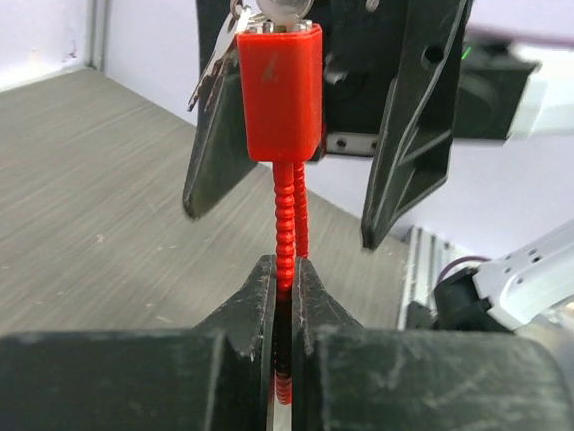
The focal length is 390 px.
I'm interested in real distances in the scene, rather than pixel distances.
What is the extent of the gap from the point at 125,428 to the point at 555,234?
1.526 feet

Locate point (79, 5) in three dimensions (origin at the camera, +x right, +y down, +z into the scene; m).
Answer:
(-0.378, -0.383, 0.711)

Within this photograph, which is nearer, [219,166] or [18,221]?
[219,166]

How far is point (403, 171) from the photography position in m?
0.166

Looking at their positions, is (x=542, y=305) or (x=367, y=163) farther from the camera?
(x=367, y=163)

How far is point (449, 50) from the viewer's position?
157 millimetres

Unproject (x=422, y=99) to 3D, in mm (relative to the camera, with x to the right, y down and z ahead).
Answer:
(53, -45, 154)

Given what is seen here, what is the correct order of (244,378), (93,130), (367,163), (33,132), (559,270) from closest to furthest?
(244,378) < (559,270) < (33,132) < (93,130) < (367,163)

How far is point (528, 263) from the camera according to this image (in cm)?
39.7

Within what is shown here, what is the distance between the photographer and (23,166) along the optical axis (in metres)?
0.519

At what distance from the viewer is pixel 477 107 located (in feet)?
0.829

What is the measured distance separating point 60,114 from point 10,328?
1.264 ft

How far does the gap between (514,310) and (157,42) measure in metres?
0.730

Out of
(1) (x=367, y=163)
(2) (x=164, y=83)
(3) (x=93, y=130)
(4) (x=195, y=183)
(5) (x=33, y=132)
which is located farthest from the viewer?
(2) (x=164, y=83)

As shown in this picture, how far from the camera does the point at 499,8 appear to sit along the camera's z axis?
1.781ft

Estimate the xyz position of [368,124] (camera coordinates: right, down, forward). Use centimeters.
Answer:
(4.4, -4.9, 21.4)

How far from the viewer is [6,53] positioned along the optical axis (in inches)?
24.68

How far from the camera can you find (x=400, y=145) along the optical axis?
0.151m

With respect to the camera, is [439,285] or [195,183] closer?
[195,183]

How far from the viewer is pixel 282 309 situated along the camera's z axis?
0.111 meters

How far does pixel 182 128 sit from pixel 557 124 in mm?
598

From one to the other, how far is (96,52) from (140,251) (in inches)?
20.32

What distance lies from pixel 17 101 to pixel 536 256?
2.439 feet
